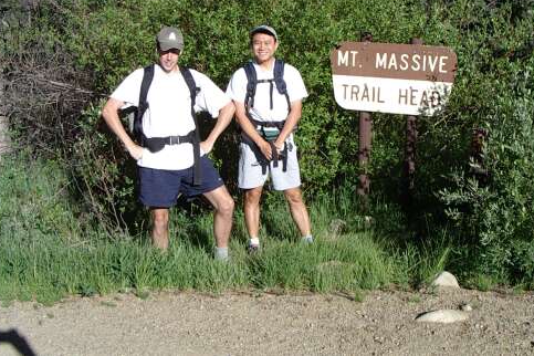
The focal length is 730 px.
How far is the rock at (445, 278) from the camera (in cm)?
490.0
